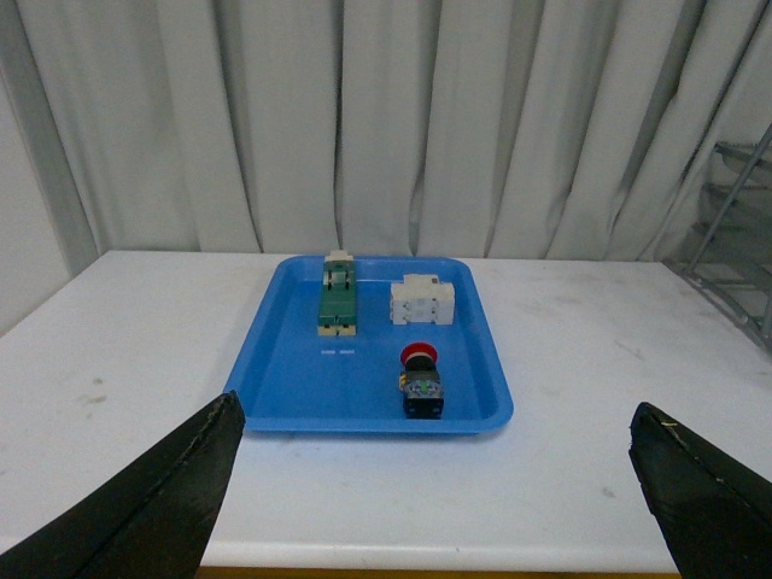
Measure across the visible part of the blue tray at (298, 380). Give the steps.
Real size ≈ 25.7 cm
Opposite edges: (243, 343), (493, 346)
Size in the image = √((493 - 243)² + (346 - 343)²) = 250 px
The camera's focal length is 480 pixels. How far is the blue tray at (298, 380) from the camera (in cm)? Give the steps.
Depth = focal length · real size / size in the image = 480 · 25.7 / 250 = 49.3 cm
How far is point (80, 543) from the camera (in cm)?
6.1
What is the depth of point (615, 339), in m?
0.571
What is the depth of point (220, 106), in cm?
60.8
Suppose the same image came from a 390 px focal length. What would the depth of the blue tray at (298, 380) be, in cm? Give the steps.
Depth = focal length · real size / size in the image = 390 · 25.7 / 250 = 40.1 cm
